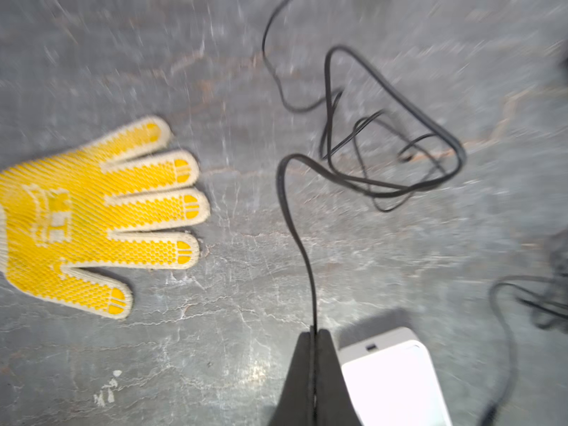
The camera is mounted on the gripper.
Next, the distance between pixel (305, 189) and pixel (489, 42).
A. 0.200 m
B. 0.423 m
A

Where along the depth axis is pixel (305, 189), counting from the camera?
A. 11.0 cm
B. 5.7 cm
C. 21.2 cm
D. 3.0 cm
C

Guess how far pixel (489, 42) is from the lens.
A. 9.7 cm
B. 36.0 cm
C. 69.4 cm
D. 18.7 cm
D

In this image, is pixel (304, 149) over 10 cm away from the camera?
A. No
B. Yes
B

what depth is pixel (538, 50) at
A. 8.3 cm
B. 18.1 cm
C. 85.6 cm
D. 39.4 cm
B

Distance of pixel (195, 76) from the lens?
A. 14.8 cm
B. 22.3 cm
B

